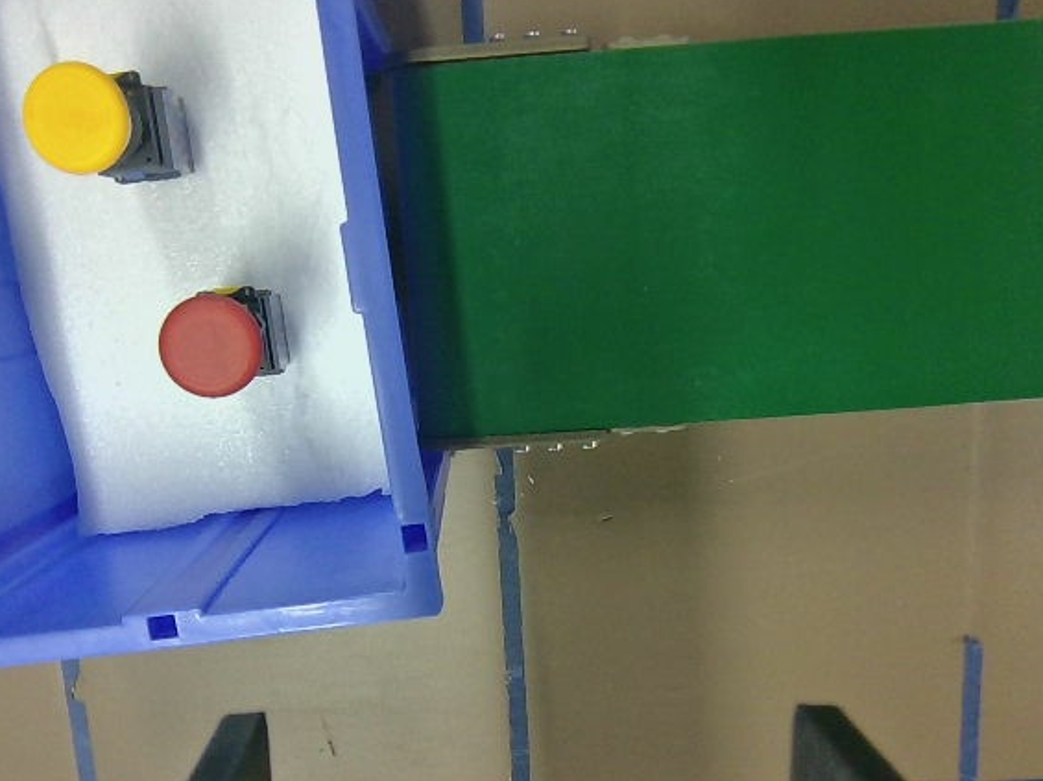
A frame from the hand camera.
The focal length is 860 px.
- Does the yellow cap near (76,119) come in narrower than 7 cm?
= Yes
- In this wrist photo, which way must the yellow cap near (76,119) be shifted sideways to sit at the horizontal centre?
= right
